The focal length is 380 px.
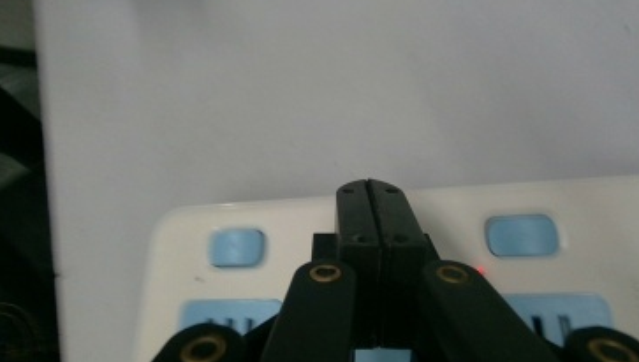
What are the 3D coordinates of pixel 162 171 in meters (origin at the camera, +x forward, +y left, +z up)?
(0.176, 0.071, 0.004)

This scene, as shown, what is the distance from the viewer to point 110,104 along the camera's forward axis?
19.9cm

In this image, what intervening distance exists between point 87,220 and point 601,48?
230mm

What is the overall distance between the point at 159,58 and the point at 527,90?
0.18m

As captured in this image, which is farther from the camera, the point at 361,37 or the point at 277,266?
the point at 361,37

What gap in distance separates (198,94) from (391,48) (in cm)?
9.4

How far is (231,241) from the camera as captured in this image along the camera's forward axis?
123 mm

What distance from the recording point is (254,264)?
0.388 feet

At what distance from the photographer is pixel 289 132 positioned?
16.7cm

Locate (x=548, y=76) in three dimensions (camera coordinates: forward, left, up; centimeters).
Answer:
(14.7, -9.0, 4.1)

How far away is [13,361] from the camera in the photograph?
0.25 m

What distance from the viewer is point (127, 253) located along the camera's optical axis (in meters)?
0.17

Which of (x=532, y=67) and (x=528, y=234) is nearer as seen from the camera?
(x=528, y=234)

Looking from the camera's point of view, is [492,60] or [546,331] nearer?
[546,331]

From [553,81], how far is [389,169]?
7.2cm

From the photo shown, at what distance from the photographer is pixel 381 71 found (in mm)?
167

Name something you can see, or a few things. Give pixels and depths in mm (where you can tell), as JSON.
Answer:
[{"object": "tiny red light", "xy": [479, 269]}, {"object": "strip", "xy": [569, 209], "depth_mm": 103}]

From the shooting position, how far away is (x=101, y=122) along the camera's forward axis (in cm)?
19.6
